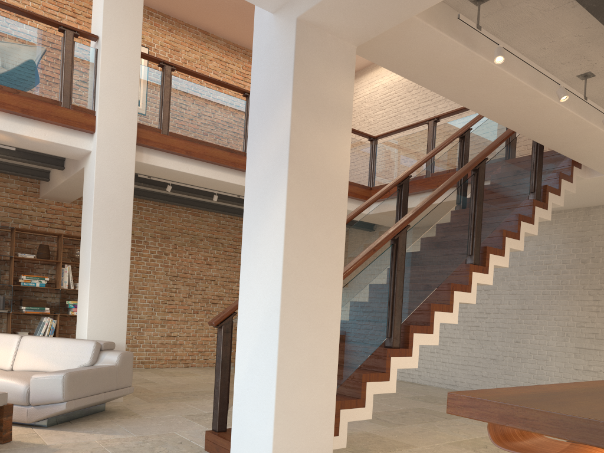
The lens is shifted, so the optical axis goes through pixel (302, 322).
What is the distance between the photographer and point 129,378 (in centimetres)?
544

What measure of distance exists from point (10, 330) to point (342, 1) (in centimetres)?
736

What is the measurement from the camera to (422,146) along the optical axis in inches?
303

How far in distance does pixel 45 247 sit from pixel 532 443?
7.73 meters

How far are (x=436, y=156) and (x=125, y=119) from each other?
4280 mm

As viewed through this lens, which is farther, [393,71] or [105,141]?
[105,141]

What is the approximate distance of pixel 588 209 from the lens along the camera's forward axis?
714 centimetres

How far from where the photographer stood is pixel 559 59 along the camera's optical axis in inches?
143

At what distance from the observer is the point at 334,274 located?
302cm

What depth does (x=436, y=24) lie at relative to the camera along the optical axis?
302 cm

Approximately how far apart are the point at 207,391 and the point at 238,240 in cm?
417

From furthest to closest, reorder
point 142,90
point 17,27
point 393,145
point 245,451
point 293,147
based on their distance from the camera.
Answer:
1. point 393,145
2. point 142,90
3. point 17,27
4. point 245,451
5. point 293,147

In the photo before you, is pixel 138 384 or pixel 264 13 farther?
pixel 138 384

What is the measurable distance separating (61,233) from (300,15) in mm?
6822

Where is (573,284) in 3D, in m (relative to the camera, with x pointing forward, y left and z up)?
(7.28, -3.83, 0.54)

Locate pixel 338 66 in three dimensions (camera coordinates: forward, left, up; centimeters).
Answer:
(296, -21, 148)

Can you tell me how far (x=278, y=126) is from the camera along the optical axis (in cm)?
287

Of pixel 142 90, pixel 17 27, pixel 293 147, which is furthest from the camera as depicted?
pixel 142 90

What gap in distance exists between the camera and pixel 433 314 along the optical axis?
14.1 ft

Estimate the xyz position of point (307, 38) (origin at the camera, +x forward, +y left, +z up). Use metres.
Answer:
(2.82, -0.03, 1.56)

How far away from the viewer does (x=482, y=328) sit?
27.5 ft

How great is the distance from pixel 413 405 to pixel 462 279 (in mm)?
2767

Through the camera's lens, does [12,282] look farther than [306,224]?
Yes
